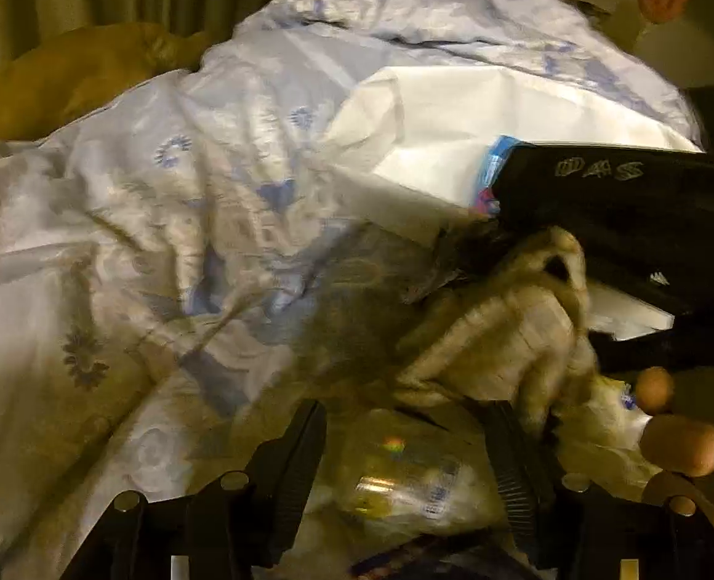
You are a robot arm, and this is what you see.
[request] If I drew a straight line from the point at <279, 478> to the point at <356, 7>, how long would it be? Report lengths in centimetres. Digits only.
[reply] 54.9
[request] How far is the point at <177, 513> from the point at <636, 180>? Report lengths in centimetres. Digits only.
[reply] 13.2
[request] Okay, the point at <356, 7> versus the point at <279, 478>: which one's closer to the camera?
[reply] point at <279, 478>
[request] what depth is the point at <177, 513> at
Report lengths in centimetres. Digits only.
[reply] 6.9
[request] Report the depth value at the point at <642, 229>. Report lengths in centimetres. Digits only.
[reply] 7.3
[request] Tell me if the point at <636, 180> is beyond 5 centimeters from the camera.
[reply] yes
[request] Compute the depth of the point at <637, 273> in camera coordinates. Report lengths in centimetres. Digits only.
[reply] 8.6
[request] If I'm looking through this camera, how far away is the point at <132, 336>? Report lengths in centimetres. Digits only.
[reply] 15.7
